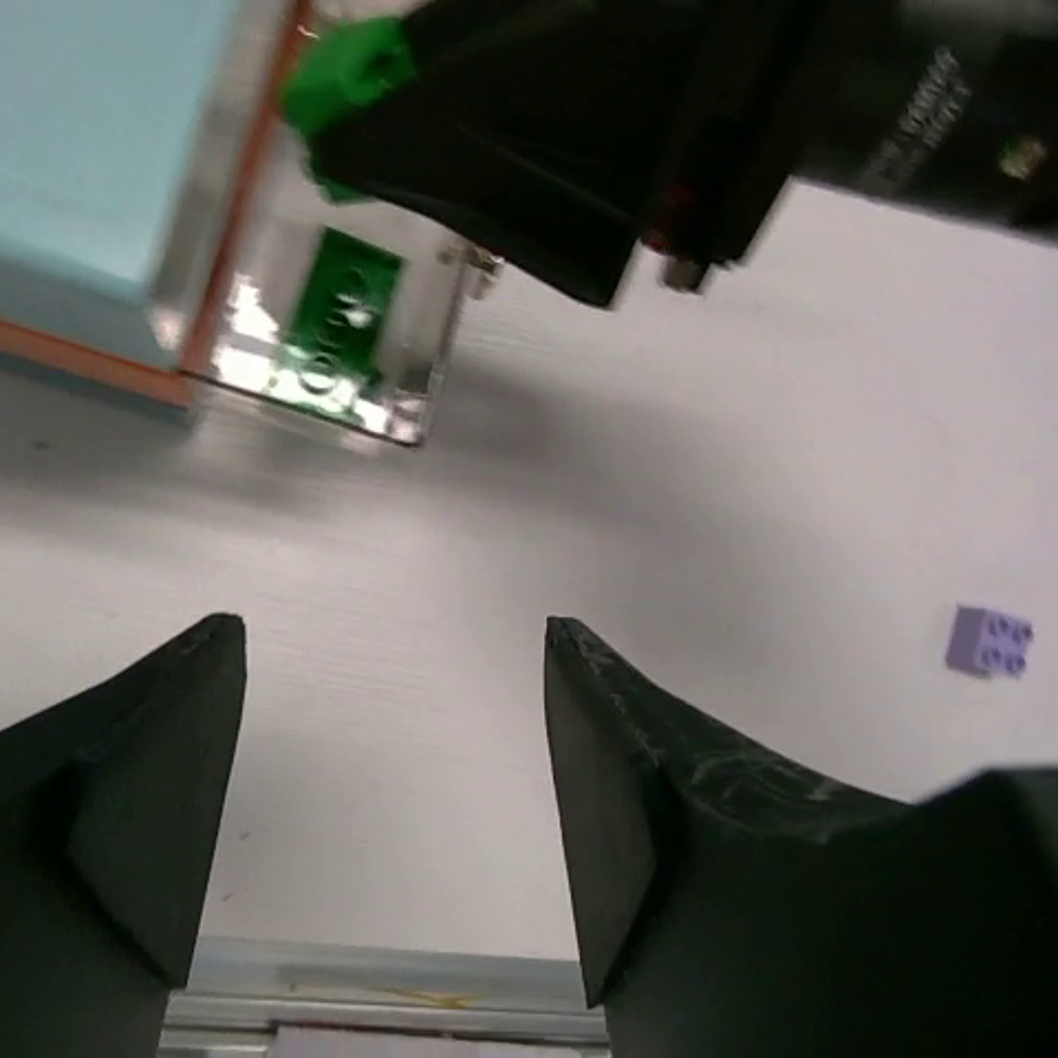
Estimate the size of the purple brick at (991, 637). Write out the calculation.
Actual size ≈ 3.4 cm
Endpoints: (983, 675), (997, 612)
Size in the image = √((997 - 983)² + (675 - 612)²) = 65 px
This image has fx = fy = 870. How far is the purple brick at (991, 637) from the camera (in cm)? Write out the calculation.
Distance = focal length · actual size / size in the image = 870 · 3.4 / 65 = 45.5 cm
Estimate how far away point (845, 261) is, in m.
0.45
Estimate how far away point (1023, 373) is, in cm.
47.8
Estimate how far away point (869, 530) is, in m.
0.46
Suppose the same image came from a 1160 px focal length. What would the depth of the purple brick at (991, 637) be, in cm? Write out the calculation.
Distance = focal length · actual size / size in the image = 1160 · 3.4 / 65 = 60.7 cm
